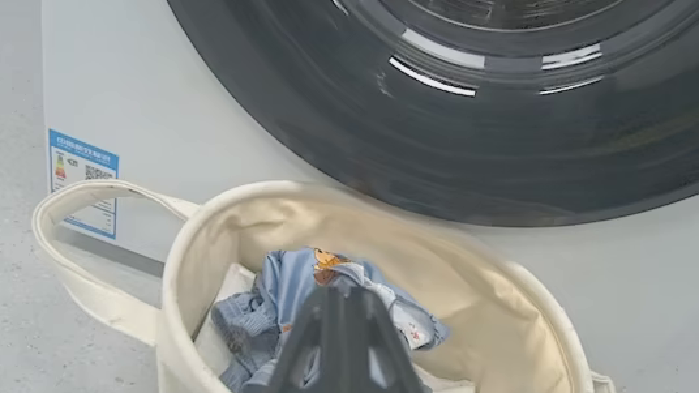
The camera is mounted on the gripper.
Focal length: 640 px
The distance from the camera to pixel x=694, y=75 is 405 millimeters.
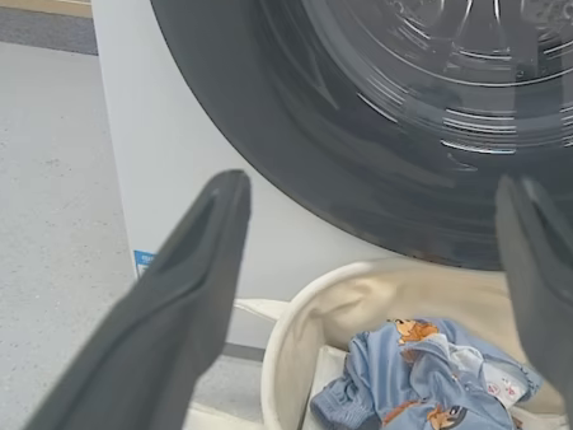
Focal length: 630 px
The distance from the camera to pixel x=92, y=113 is 1102 millimeters.
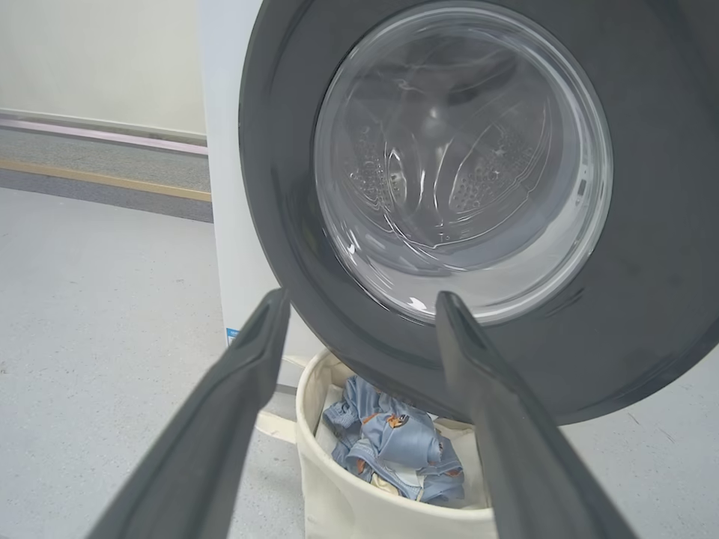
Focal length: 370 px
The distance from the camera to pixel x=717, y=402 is 791 millimeters.
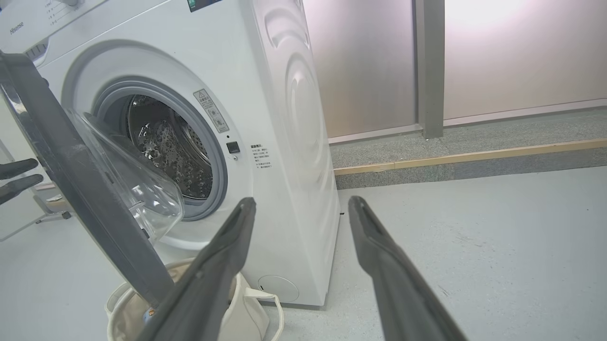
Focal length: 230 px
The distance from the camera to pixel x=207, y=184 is 581 millimeters.
